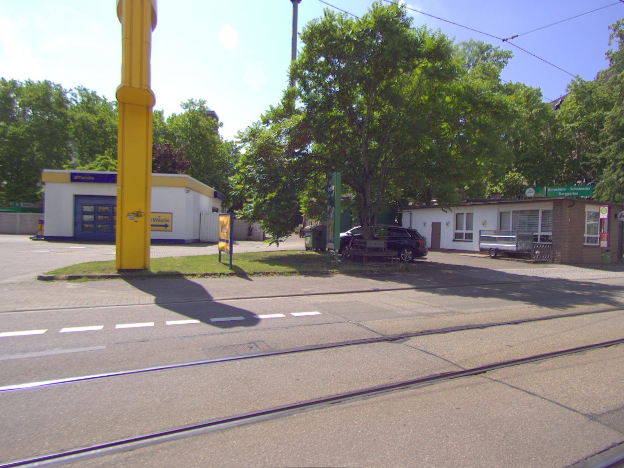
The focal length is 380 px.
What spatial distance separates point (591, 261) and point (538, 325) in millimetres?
16382

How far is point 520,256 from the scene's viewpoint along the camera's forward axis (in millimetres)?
20492

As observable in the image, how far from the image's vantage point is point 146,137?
429 inches

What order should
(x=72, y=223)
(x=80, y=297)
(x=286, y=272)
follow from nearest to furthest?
1. (x=80, y=297)
2. (x=286, y=272)
3. (x=72, y=223)

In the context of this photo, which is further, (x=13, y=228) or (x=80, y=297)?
(x=13, y=228)

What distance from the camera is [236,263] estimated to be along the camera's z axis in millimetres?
12369

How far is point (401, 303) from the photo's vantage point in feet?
25.9

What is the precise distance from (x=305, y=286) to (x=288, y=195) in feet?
16.3

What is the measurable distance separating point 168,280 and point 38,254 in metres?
8.70

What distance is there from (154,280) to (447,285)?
8.10m

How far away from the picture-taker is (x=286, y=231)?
16.4 meters

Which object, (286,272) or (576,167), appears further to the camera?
(576,167)

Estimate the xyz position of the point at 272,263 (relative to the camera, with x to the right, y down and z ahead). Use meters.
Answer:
(-1.30, 0.95, 12.73)

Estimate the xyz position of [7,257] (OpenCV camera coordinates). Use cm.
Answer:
(-1096, 82, 1396)

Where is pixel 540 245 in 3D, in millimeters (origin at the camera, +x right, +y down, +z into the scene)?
(12731, 631, 21233)

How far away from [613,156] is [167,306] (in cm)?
4392

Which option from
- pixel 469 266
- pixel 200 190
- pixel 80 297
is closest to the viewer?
pixel 80 297

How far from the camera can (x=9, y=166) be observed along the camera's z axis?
47.2m

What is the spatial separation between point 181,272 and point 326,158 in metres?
10.5

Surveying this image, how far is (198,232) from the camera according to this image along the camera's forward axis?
30097mm

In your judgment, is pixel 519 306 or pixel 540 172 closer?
pixel 519 306

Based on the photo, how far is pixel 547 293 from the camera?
390 inches

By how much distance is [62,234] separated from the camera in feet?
84.2
